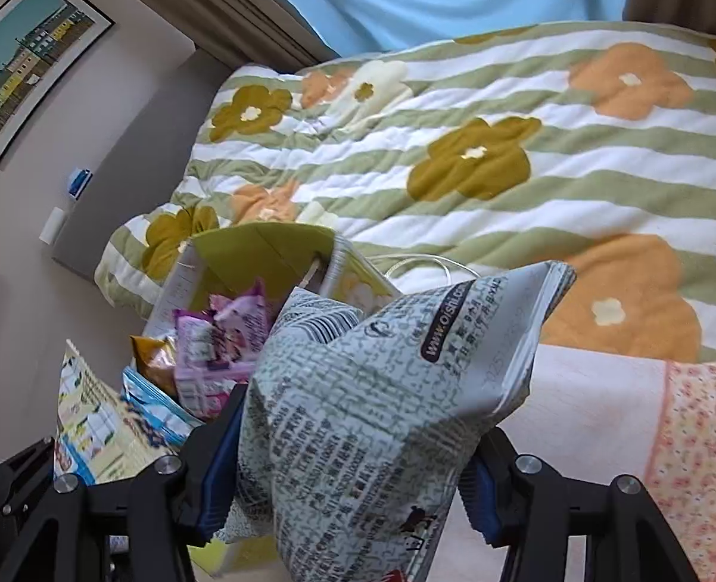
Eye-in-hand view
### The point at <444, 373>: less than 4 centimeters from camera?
No.

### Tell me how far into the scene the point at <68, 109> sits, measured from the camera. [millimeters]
Its depth is about 905 millimeters.

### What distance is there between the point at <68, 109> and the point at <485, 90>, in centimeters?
Somewhere around 138.4 centimeters.

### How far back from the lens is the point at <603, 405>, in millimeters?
The depth is 224 millimeters.

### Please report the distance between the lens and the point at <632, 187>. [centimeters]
Roughly 43.0 centimeters from the viewpoint.

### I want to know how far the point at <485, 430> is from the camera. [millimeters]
Roughly 82 millimeters from the viewpoint.

